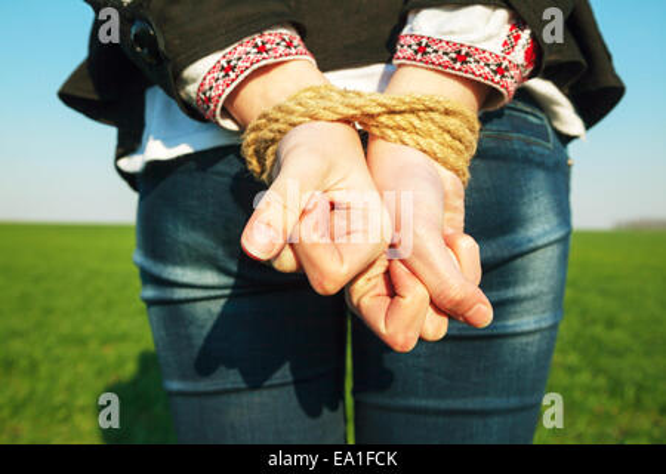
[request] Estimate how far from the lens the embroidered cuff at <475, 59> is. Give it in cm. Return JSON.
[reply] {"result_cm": 40.0}
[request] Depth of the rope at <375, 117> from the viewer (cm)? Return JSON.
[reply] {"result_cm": 39.0}
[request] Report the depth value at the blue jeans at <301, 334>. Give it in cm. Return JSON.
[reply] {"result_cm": 55.4}
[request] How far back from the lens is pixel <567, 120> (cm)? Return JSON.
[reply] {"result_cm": 51.9}
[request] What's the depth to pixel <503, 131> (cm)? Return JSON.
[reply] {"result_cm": 47.1}
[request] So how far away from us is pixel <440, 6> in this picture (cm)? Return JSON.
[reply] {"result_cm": 41.1}
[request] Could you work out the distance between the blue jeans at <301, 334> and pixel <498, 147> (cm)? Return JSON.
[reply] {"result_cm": 23.2}
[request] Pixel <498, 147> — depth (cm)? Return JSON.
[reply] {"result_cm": 47.0}
